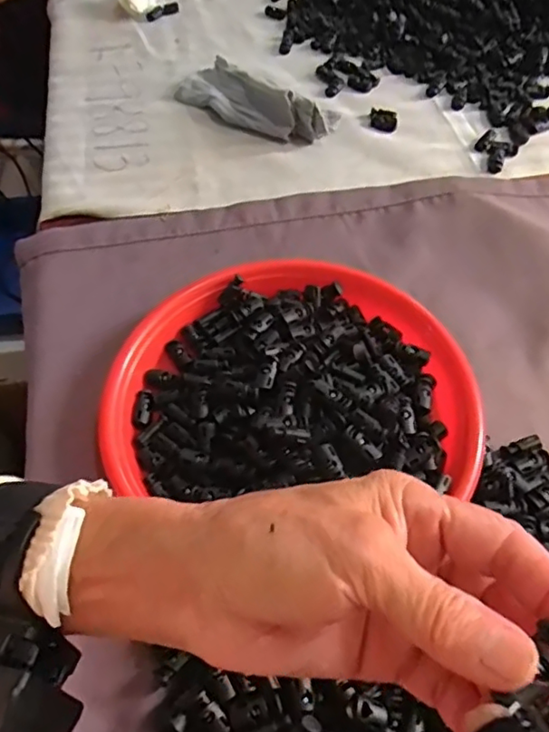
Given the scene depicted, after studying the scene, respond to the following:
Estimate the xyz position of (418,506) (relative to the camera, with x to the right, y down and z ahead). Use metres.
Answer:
(0.048, 0.047, 0.193)

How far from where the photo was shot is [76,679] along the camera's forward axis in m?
0.34

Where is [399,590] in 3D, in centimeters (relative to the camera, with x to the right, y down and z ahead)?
(3.5, 6.4, 16.5)

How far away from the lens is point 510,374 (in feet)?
1.45

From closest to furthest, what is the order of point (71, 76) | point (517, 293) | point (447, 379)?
point (447, 379), point (517, 293), point (71, 76)

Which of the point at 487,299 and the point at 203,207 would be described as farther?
the point at 203,207

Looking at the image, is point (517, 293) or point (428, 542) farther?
point (517, 293)

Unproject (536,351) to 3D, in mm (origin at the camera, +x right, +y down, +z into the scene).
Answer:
(203, -11, 452)

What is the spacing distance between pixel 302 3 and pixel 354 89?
182 millimetres

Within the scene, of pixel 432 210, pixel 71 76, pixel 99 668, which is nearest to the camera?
pixel 99 668

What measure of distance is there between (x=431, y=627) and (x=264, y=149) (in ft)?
1.75

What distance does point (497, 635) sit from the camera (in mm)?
161

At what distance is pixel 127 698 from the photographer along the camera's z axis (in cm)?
33.0

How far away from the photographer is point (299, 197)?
0.55m

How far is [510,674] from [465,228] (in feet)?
1.40

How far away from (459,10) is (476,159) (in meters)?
0.24

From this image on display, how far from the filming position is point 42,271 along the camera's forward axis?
1.682ft

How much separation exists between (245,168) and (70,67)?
0.27 meters

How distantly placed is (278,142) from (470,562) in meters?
0.51

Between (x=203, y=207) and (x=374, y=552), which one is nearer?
(x=374, y=552)

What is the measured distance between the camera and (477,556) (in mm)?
186

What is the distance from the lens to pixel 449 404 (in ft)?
1.38

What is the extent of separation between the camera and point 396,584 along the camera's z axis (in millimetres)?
165
